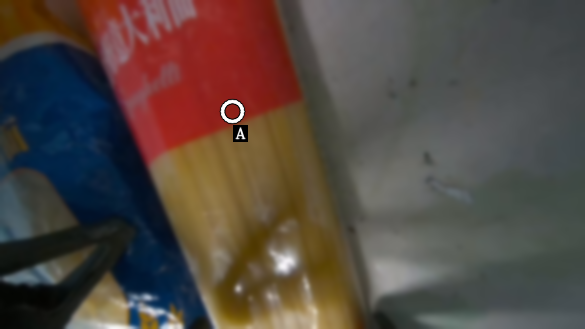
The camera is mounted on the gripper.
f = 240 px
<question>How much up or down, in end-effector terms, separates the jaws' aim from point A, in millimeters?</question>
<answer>up 74 millimetres</answer>
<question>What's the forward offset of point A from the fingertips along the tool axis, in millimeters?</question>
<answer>~8 millimetres</answer>
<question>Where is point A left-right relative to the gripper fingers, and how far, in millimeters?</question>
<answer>left 13 millimetres</answer>
